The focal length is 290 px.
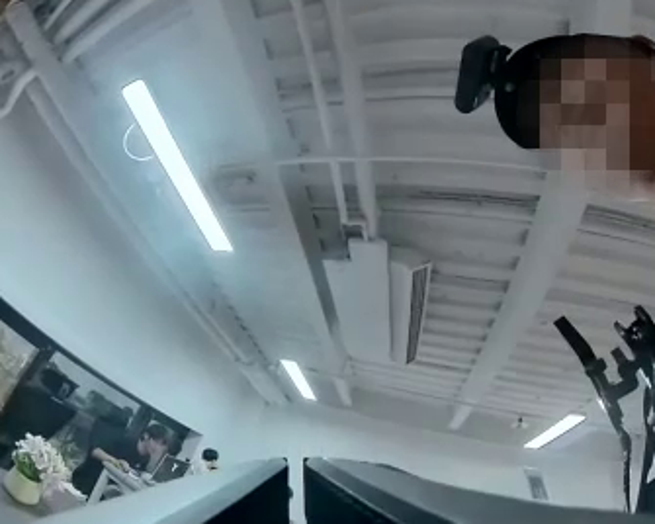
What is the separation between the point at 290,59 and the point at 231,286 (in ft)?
7.600

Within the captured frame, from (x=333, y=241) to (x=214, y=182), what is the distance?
1093mm

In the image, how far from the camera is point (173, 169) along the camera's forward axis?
1.634m

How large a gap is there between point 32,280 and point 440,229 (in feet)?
10.932

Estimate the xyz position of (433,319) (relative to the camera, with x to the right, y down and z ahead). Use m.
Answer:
(1.041, 0.540, 2.801)

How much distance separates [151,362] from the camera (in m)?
3.051

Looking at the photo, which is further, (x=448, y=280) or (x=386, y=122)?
(x=448, y=280)

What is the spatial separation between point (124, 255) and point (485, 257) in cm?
337.8

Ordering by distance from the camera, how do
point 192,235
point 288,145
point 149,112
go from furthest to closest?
point 192,235, point 288,145, point 149,112

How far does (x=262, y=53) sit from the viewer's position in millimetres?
1580

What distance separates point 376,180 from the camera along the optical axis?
80.57 inches

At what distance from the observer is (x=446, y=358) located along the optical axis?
3151 mm

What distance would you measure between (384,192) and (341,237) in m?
0.535

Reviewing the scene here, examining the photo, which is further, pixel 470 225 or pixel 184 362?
pixel 184 362

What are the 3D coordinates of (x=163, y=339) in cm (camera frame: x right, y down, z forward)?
(-202.9, 90.2, 323.0)

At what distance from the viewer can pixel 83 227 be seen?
7.534 ft

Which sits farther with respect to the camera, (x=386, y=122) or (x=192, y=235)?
(x=192, y=235)

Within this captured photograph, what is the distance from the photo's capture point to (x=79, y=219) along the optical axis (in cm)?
225.6

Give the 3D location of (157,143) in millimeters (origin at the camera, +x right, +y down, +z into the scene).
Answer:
(-943, -710, 1525)

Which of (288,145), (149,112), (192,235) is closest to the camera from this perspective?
(149,112)

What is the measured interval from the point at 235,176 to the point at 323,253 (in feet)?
3.144

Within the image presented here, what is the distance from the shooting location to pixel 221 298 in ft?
11.070

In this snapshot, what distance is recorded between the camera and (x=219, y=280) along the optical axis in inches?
125.65
